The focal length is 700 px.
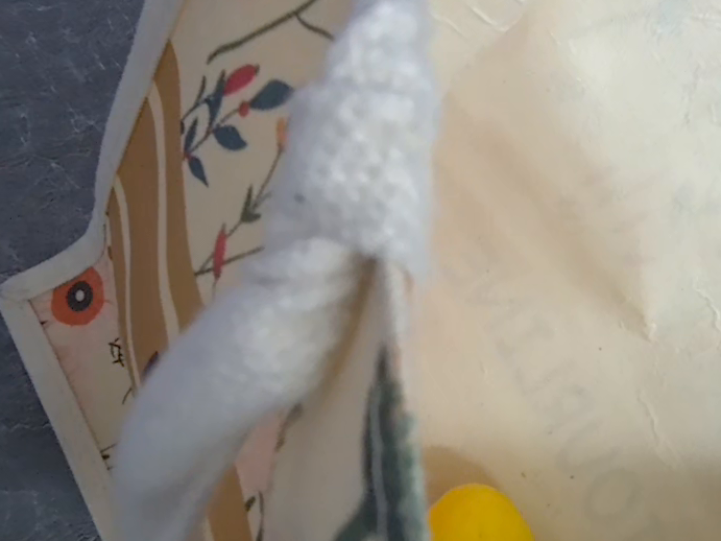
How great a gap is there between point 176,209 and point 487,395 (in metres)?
0.174

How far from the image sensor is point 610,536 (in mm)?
282

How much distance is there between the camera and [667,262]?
0.811 ft

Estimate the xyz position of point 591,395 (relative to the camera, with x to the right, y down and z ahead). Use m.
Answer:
(0.098, 0.049, 0.284)

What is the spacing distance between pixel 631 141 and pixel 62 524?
10.66 inches

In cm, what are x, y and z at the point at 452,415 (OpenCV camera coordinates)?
(4.4, 6.1, 31.2)

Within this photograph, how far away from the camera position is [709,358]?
0.839 feet

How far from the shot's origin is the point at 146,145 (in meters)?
0.194

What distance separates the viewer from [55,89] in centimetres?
40.5

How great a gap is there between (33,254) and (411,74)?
326mm

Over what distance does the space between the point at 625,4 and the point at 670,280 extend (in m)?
0.101

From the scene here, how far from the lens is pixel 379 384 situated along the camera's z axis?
2.83 inches

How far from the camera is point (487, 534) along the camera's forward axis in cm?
26.7

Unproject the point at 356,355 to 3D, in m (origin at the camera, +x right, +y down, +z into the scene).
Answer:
(0.000, 0.009, 0.077)

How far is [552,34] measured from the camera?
0.214 metres

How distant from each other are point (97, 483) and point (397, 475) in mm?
283

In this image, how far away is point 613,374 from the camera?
278mm
